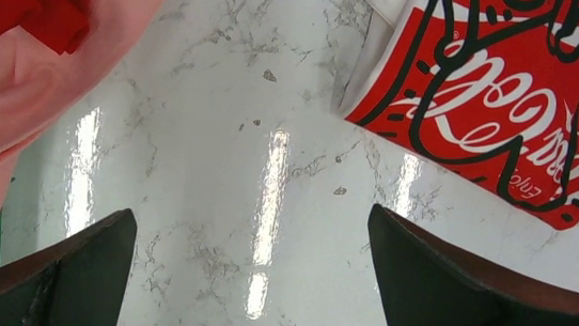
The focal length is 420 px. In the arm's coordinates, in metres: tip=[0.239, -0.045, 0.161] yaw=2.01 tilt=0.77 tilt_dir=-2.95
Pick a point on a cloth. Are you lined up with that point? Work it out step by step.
Cloth: pixel (466, 90)
Going straight down, the gripper lands at: (202, 164)
Error right in the image ≈ 0.182 m
Error up in the image ≈ 0.053 m
Image right, in the arm's axes = (cos(yaw), sin(yaw)) = (cos(2.01), sin(2.01)) = (-0.425, 0.905)
Image up, in the arm's axes = (-sin(yaw), cos(yaw)) = (-0.905, -0.425)
Move = error right · image right + error up · image up = 0.182 · (-0.425, 0.905) + 0.053 · (-0.905, -0.425) = (-0.125, 0.142) m
Goal = tip + move = (0.239, -0.045) + (-0.125, 0.142) = (0.114, 0.097) m
Length of the move = √((-0.125)² + 0.142²) = 0.189 m
Lined up (within 0.02 m)? 0.189 ≥ 0.02, so no
